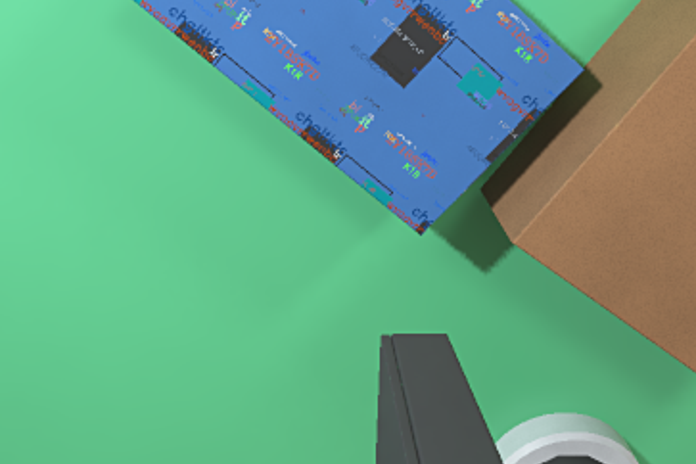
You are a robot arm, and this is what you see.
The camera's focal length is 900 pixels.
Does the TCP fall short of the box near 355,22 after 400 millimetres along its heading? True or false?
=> False
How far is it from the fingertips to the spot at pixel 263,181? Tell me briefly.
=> About 357 millimetres.
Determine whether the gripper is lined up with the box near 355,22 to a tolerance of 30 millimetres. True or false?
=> False
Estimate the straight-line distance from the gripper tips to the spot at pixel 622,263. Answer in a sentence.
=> That's about 343 millimetres.
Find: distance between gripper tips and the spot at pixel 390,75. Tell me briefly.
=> Around 306 millimetres to the spot at pixel 390,75.
